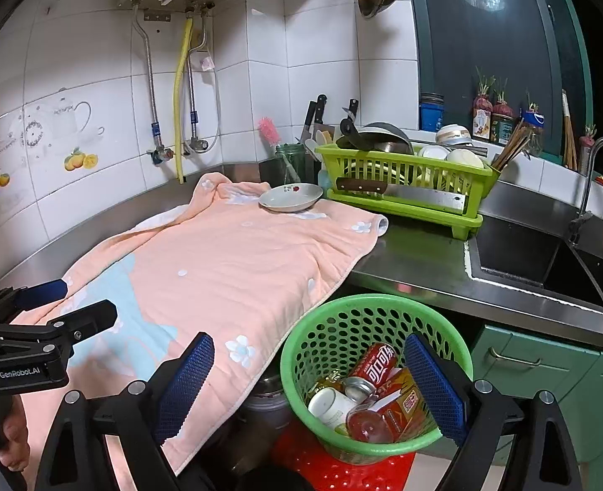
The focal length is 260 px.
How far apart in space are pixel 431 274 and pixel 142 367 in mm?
482

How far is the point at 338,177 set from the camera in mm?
621

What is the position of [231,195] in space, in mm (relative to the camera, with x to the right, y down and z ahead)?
(-232, -169, 830)

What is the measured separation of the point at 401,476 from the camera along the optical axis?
31.2 cm

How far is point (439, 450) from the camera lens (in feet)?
1.86

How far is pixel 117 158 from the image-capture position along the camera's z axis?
53.7 centimetres

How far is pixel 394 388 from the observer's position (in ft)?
0.95

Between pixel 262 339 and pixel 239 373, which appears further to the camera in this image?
pixel 262 339

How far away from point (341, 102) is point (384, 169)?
0.42 m

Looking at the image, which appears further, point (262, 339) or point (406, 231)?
point (406, 231)

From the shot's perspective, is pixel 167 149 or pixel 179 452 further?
pixel 167 149

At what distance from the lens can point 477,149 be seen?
1.592 feet

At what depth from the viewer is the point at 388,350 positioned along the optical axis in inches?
15.93

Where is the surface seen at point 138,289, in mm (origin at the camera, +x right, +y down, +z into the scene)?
(-306, 77, 408)

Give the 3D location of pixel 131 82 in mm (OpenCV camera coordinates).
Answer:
(-473, -467, 491)

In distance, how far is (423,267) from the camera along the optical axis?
1.442 feet

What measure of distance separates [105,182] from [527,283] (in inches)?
39.76

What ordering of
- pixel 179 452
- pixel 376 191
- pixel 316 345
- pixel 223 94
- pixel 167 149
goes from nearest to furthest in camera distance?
1. pixel 179 452
2. pixel 316 345
3. pixel 376 191
4. pixel 167 149
5. pixel 223 94

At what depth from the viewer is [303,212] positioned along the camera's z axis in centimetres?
68.7

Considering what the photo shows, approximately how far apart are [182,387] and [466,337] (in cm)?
49.6

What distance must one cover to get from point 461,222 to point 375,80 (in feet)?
1.83

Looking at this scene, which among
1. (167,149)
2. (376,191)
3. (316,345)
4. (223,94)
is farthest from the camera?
(223,94)

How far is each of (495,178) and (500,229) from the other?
0.503ft
